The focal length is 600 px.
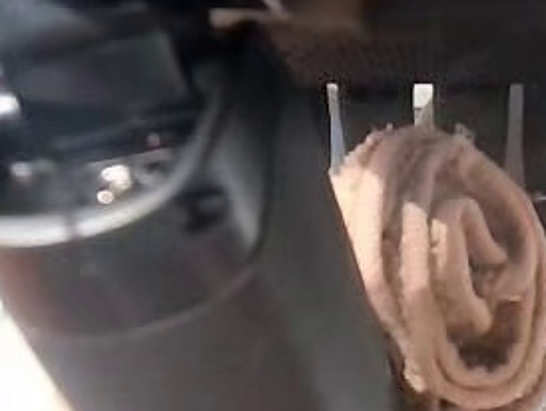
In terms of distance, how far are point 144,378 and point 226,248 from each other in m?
0.018

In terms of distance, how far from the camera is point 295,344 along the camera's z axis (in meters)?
0.068

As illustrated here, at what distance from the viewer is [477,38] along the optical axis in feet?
0.214

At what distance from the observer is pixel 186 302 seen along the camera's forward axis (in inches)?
2.41

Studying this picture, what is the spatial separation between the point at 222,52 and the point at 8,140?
2.1cm

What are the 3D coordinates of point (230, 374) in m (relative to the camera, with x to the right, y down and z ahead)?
(-0.005, 0.018, 0.067)

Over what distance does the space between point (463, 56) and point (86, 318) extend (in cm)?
5.0

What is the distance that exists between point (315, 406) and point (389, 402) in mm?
20

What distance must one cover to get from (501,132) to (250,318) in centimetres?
6.9

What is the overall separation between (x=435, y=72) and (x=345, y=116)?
37 mm

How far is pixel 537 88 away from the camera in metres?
0.095

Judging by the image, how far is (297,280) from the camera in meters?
0.067

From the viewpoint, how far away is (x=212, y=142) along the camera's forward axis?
0.058m

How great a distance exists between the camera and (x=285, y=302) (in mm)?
66

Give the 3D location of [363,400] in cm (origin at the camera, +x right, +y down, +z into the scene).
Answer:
(1.2, 2.6, 8.0)

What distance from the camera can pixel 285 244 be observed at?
0.064 metres

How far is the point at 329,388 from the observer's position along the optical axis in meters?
0.073

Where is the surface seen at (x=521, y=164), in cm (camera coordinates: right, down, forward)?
(4.8, -0.9, 11.3)
